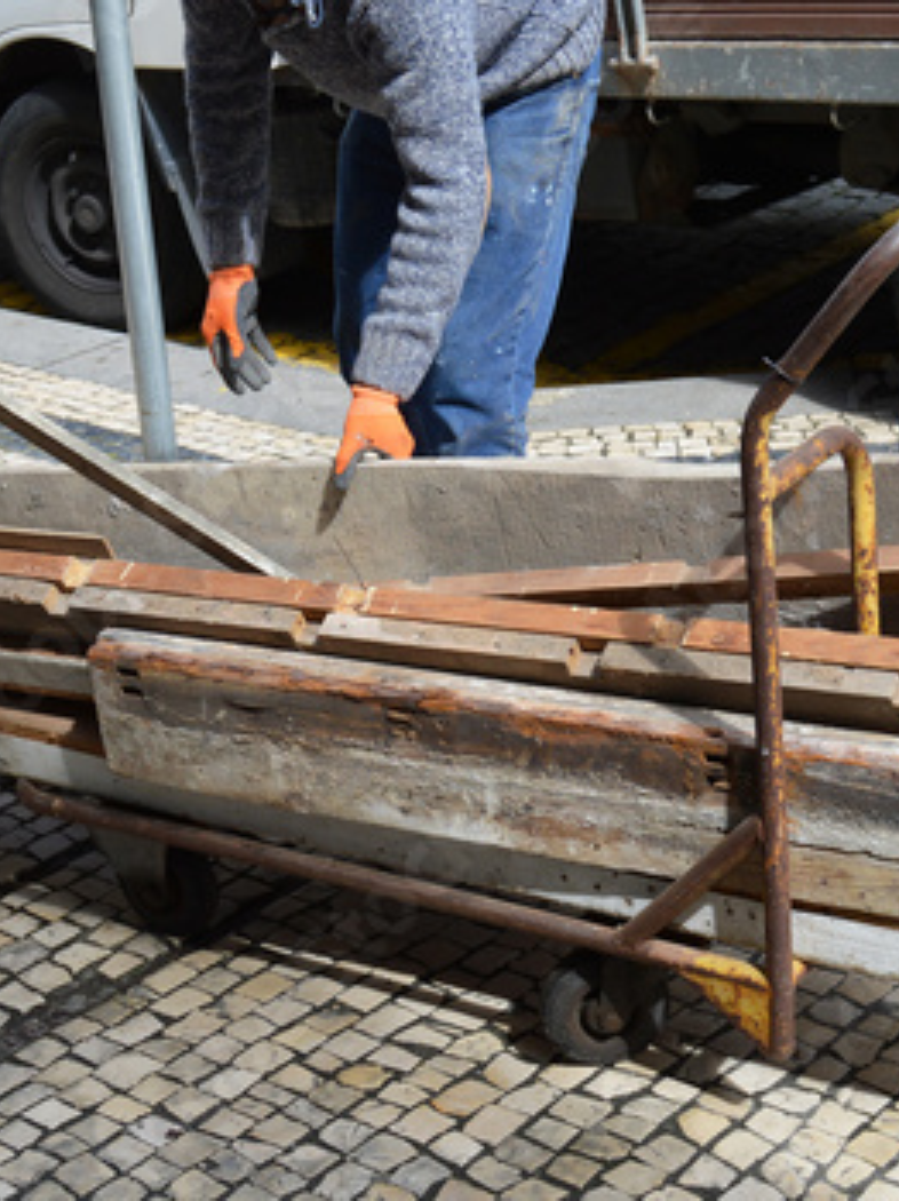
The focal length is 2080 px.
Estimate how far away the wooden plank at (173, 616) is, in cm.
339.1
